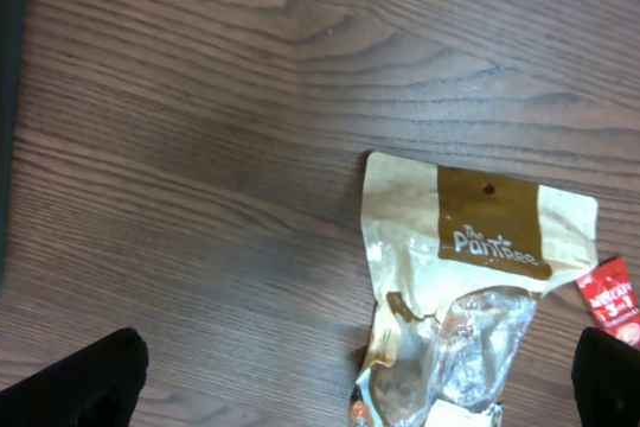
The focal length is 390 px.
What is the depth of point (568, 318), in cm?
26.9
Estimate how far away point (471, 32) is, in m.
0.225
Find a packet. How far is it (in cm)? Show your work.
Pixel: (605, 285)
Edge pixels: (597, 321), (638, 306)
Span in the image = sqrt((638 - 597)**2 + (321 - 306)**2) = 44 px
Actual span ~ 2.9 cm
Depth = focal length * actual span / span in the image = 390 * 2.9 / 44 = 25.7 cm
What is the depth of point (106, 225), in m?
0.250
